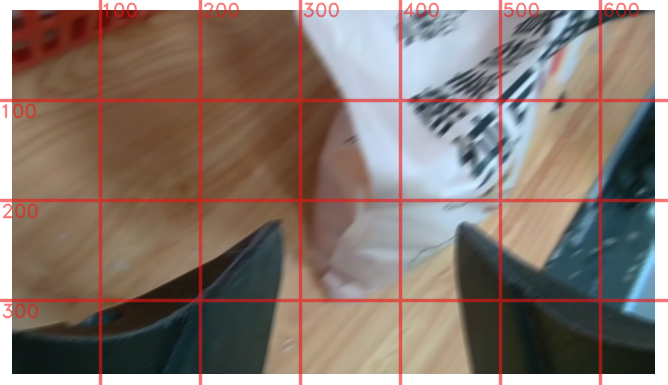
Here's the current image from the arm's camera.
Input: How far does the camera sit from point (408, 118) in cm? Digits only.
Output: 17.5
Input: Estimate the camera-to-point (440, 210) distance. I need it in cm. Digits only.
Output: 18.8
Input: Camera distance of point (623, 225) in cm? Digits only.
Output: 48.5
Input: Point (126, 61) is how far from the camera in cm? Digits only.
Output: 29.5
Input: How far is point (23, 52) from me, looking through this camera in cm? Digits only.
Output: 25.0
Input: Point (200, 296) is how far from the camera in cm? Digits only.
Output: 8.7
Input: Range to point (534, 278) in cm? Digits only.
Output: 9.7
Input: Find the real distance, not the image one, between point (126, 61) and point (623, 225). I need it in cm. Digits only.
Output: 51.4
